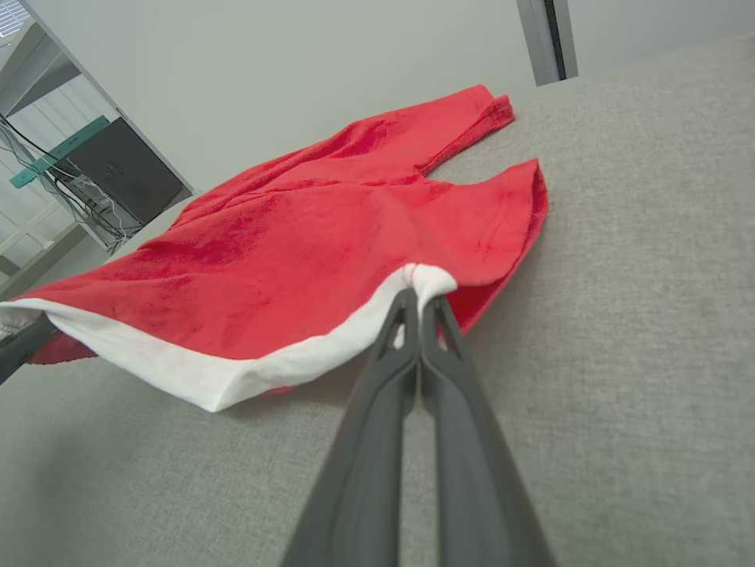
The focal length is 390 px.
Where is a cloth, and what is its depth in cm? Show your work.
Position in the image: (245, 302)
Edges: (54, 341), (543, 183)
Size in pixels = √((543 − 54)² + (341 − 183)²) = 514 px
Real size ≈ 27.3 cm
Distance = focal length × real size ÷ size in pixels = 390 × 27.3 ÷ 514 = 20.7 cm
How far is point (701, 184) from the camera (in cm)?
17.2
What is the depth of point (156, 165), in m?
1.991
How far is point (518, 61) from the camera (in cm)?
58.0
